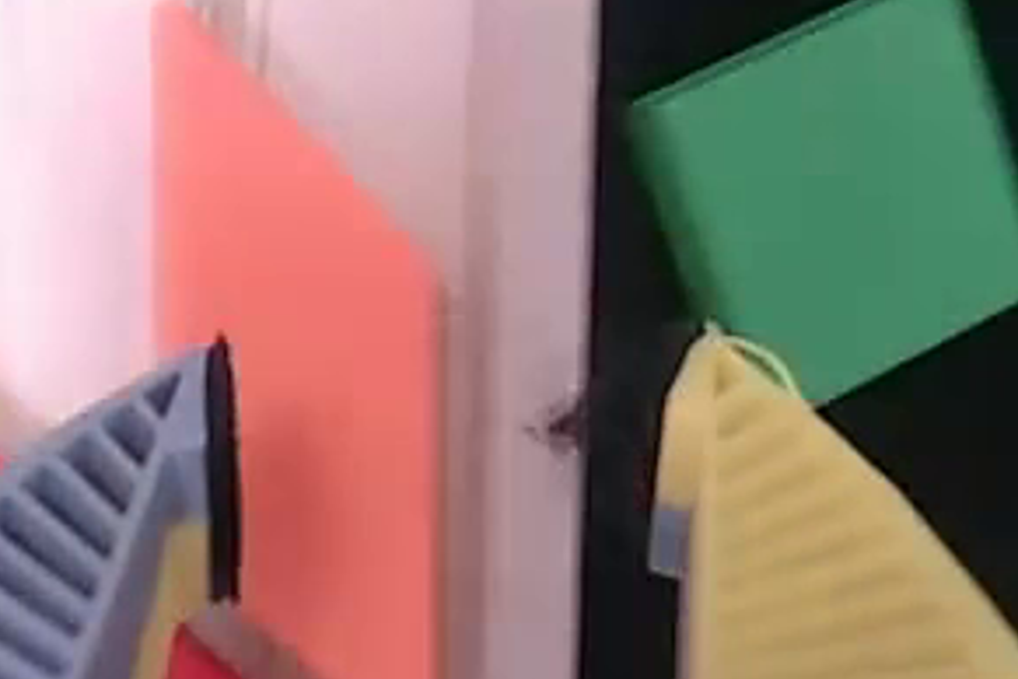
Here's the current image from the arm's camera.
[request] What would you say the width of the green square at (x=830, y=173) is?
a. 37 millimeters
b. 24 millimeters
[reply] a. 37 millimeters
